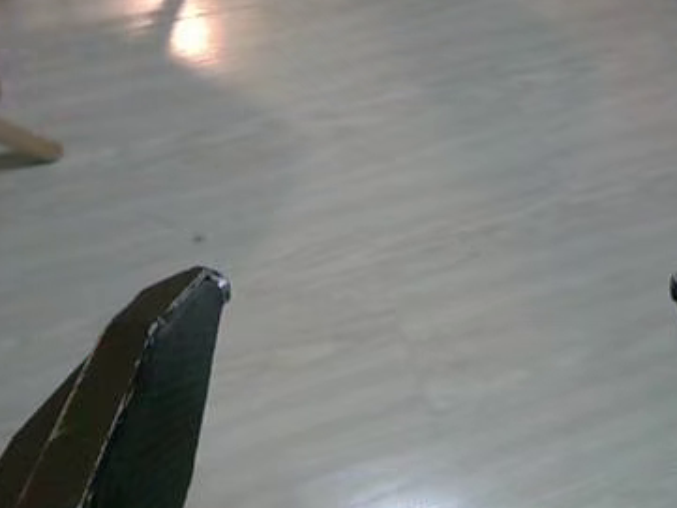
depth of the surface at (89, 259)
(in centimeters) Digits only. 81.3
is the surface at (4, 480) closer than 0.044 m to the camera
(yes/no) No.
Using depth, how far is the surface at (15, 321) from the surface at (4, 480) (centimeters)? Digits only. 78.1
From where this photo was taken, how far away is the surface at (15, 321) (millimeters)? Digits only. 797
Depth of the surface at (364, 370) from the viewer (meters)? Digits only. 0.753
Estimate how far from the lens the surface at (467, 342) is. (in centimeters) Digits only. 76.6
